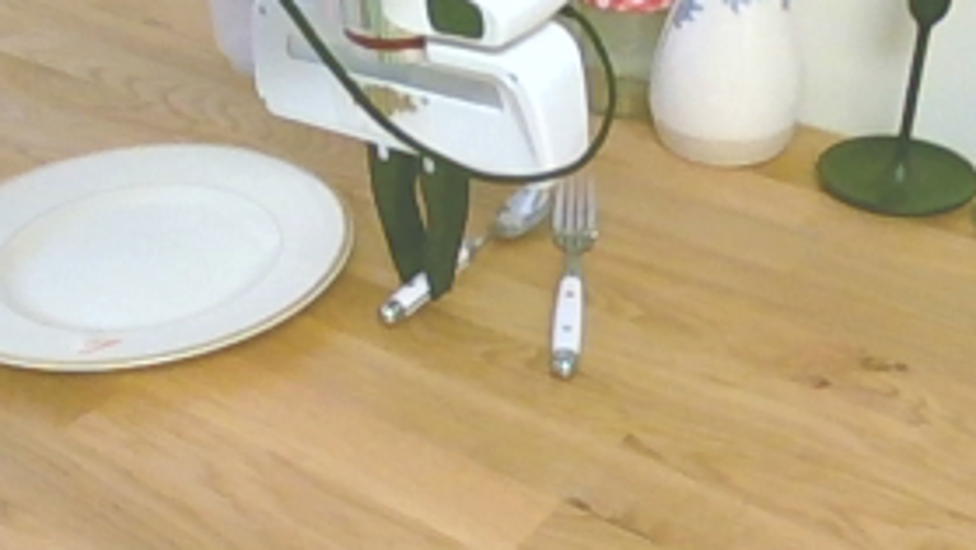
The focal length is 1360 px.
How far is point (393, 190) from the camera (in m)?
0.76
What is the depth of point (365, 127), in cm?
73.5
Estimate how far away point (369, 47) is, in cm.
68.2
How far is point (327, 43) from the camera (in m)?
0.72
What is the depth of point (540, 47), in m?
0.66
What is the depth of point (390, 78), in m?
0.71
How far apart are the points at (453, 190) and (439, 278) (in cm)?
5.9
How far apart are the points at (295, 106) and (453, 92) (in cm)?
11.4
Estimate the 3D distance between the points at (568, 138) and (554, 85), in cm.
3.0
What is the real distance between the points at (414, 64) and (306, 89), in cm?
8.1
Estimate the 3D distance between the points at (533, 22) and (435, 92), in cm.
7.4
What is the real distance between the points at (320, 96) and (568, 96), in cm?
15.1
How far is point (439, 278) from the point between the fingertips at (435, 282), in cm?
2.0
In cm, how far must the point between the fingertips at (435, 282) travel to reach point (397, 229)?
4.1
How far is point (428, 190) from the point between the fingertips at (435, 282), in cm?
7.1
